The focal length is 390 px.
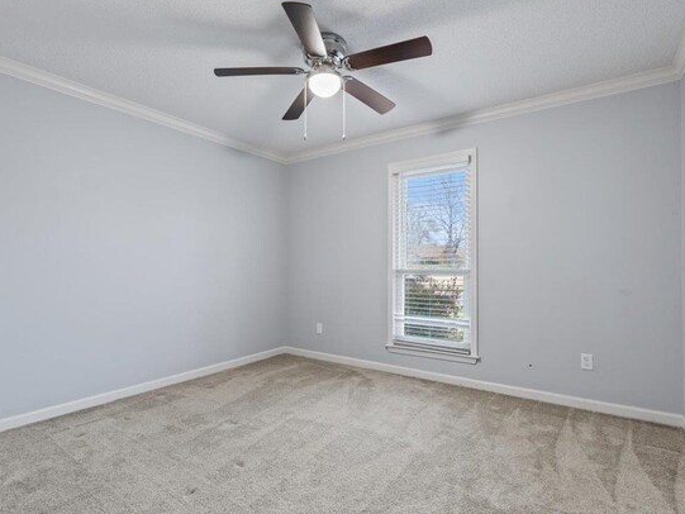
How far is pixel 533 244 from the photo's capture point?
3.33 meters

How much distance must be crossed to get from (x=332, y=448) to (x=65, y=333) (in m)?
2.18

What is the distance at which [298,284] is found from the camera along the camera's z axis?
4873 mm

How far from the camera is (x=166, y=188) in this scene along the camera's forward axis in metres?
3.67

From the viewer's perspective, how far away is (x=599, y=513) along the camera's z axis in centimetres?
182

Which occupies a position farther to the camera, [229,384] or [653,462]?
[229,384]

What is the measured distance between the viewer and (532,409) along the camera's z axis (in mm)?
3054

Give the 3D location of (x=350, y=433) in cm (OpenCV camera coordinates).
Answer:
(5, 119, 265)

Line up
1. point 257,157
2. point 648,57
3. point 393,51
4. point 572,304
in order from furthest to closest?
point 257,157 → point 572,304 → point 648,57 → point 393,51

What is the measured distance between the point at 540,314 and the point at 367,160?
7.56 feet

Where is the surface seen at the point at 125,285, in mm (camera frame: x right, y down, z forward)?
(-1858, 245, 3340)

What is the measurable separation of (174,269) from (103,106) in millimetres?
1489

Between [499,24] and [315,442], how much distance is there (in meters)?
2.77

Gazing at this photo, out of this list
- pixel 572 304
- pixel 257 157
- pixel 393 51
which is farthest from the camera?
pixel 257 157

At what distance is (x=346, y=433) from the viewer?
264cm

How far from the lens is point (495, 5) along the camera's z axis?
2.11 metres

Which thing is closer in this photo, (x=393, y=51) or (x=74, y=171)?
(x=393, y=51)

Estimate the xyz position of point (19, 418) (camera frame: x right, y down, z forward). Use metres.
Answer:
(-2.23, 1.12, 2.69)

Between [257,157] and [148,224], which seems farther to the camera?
[257,157]

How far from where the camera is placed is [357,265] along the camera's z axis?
14.3 ft

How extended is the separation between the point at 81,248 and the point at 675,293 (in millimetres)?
4399

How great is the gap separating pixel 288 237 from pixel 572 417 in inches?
137

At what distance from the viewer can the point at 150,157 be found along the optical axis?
3.54 meters
